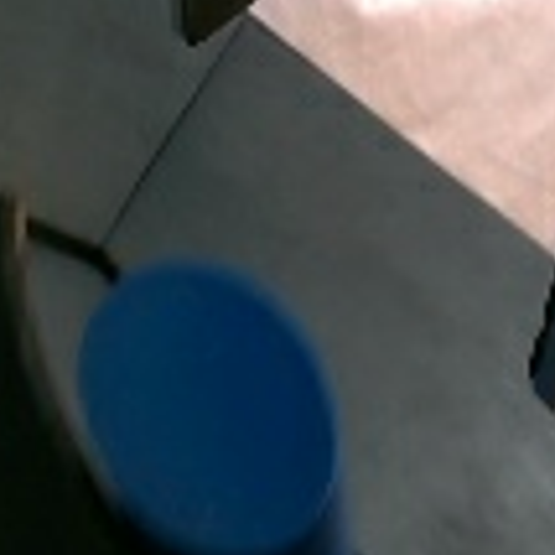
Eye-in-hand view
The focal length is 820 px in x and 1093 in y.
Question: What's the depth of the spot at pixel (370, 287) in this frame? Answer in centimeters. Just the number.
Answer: 44.8

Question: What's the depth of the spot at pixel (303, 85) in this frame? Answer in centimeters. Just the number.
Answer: 56.2

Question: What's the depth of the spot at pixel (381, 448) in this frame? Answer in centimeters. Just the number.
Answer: 38.4

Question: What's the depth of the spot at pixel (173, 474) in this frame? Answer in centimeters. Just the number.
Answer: 12.5

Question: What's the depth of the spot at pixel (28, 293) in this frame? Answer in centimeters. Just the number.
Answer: 15.8

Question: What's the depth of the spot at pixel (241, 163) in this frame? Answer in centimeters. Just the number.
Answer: 51.3

